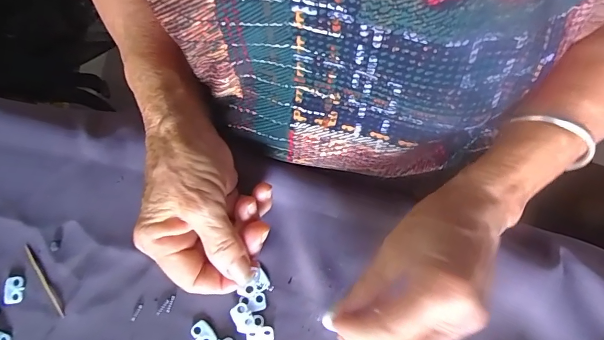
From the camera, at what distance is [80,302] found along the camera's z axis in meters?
0.283

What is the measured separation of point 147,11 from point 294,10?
0.134 m

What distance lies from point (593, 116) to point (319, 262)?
201 mm

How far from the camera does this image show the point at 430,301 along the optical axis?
205 millimetres

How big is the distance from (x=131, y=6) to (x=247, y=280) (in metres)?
0.203

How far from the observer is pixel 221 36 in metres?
0.217

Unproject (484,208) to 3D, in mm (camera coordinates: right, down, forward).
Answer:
(106, 23, 231)

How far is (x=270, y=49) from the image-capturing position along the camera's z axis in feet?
0.734

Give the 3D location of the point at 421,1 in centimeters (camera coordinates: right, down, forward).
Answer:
(5.1, -7.2, 16.9)

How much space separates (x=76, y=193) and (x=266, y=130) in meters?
0.158

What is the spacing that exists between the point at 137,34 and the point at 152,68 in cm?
3.0

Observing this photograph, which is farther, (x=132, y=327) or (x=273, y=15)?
(x=132, y=327)

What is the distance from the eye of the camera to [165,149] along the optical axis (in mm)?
243

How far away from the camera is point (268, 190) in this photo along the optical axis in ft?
0.873

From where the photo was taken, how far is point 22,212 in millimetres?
300

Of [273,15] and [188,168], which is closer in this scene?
[273,15]

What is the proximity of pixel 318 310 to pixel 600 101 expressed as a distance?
0.743ft

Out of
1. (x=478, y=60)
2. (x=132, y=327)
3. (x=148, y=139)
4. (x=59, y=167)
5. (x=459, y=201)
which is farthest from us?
(x=59, y=167)

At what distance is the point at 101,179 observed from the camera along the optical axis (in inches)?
12.15

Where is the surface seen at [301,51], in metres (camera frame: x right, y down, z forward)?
(0.000, -0.066, 0.219)

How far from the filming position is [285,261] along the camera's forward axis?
293mm

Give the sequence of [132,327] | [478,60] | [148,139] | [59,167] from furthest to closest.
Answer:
1. [59,167]
2. [132,327]
3. [148,139]
4. [478,60]

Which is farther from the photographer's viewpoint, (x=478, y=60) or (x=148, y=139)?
(x=148, y=139)
